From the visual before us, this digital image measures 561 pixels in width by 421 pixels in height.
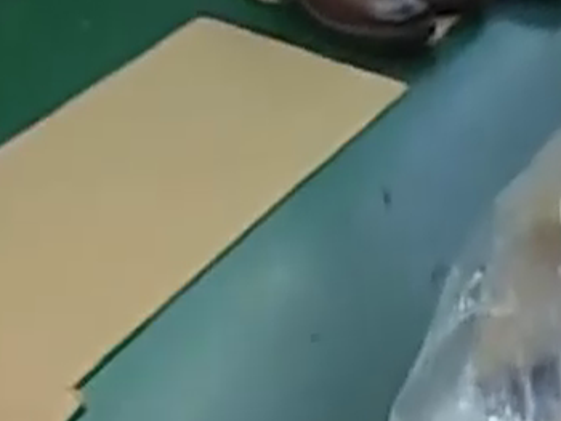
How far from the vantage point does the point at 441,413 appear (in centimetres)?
78.1

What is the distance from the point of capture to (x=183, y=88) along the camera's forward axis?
1280 mm

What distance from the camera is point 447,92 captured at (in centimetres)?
126.9

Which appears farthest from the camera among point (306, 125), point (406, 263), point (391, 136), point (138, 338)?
point (306, 125)

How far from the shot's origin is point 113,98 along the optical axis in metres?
1.23

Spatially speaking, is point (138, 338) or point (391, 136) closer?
point (138, 338)

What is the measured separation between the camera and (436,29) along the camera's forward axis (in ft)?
4.23

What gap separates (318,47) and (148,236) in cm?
30.2

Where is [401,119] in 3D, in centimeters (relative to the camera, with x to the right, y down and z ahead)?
(12.0, -9.1, 121.8)

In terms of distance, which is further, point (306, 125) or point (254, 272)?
point (306, 125)

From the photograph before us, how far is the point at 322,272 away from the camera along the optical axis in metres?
1.01

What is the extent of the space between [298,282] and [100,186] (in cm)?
37.6

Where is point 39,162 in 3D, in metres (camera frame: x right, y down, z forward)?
(-0.229, -0.046, 1.199)

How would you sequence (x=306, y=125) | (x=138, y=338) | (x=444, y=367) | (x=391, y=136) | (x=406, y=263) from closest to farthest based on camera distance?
(x=444, y=367)
(x=138, y=338)
(x=406, y=263)
(x=391, y=136)
(x=306, y=125)

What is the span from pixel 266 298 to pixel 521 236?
24.7cm

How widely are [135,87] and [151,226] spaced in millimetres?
201

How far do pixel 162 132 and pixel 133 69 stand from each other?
4.13 inches

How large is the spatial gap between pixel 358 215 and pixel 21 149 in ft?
1.07

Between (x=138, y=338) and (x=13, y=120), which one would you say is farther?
(x=13, y=120)

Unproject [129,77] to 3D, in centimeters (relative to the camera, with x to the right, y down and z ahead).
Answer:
(-14.7, -13.0, 122.1)

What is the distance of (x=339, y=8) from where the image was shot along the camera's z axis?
1235 millimetres

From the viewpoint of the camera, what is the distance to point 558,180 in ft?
2.72

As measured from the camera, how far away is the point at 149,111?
127.1cm
